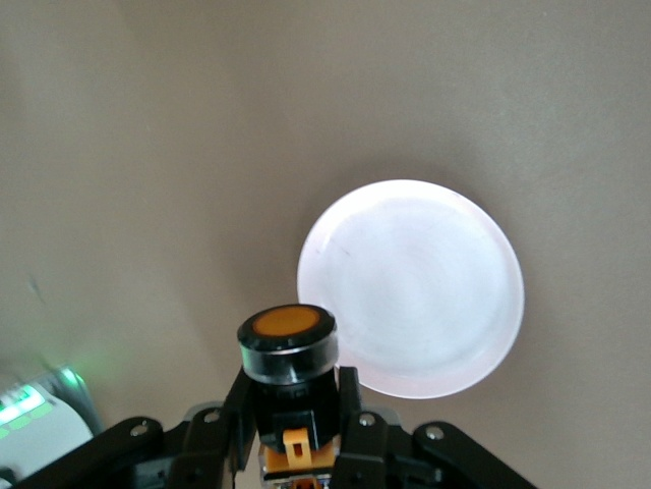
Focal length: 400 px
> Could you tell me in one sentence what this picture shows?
A camera on a gripper looks at a round white plate on a plain beige-grey surface, with black mechanical parts and an orange-topped cylinder at the bottom and a device with a glowing green light in the lower left corner.
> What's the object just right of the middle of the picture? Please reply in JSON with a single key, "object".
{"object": "white plate"}
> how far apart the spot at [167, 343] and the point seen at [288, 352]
380 millimetres
